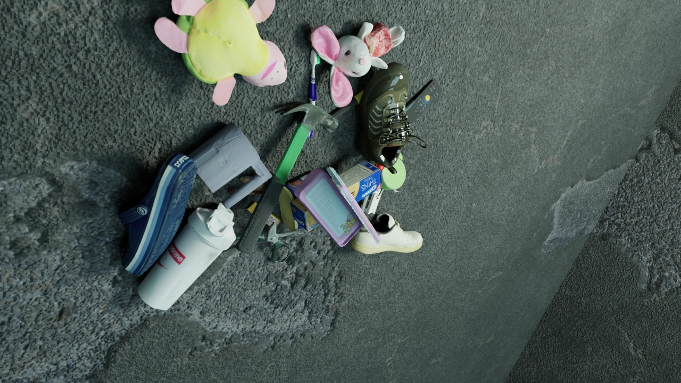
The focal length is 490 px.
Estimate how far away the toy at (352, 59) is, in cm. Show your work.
Opposite edges: (310, 36), (404, 36)
Physical size parallel to the image plane ~ 18.1 cm
Size in pixels = 404 - 310 = 94 px
Distance = focal length * physical size / size in pixels = 490 * 18.1 / 94 = 94.4 cm
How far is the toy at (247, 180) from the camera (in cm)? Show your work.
Opposite edges: (228, 189), (265, 189)
Physical size parallel to the image plane ~ 7.3 cm
Size in pixels = 265 - 228 = 37 px
Distance = focal length * physical size / size in pixels = 490 * 7.3 / 37 = 96.7 cm
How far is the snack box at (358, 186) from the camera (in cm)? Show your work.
Opposite edges: (292, 215), (380, 169)
Physical size parallel to the image plane ~ 21.1 cm
Size in pixels = sqrt((380 - 292)**2 + (215 - 169)**2) = 99 px
Distance = focal length * physical size / size in pixels = 490 * 21.1 / 99 = 104.4 cm
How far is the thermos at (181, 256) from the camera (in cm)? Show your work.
Opposite edges: (231, 210), (141, 299)
Physical size parallel to the image plane ~ 24.0 cm
Size in pixels = sqrt((231 - 141)**2 + (299 - 210)**2) = 127 px
Distance = focal length * physical size / size in pixels = 490 * 24.0 / 127 = 92.6 cm
